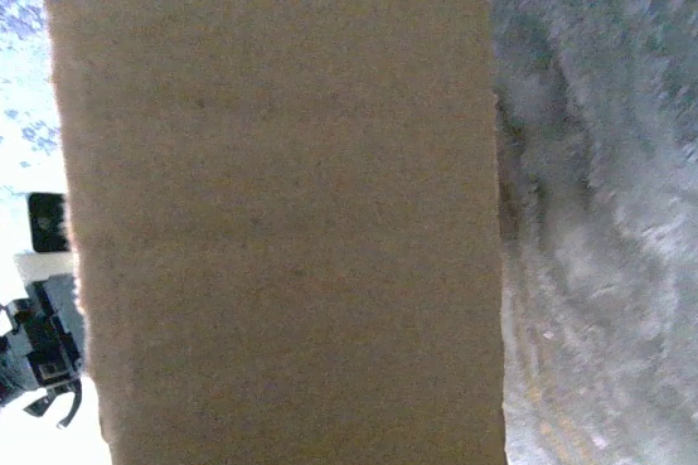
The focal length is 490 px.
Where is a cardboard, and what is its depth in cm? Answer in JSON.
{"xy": [280, 163], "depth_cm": 5.9}
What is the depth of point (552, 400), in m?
0.13
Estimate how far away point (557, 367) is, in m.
0.12
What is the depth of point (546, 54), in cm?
10.7
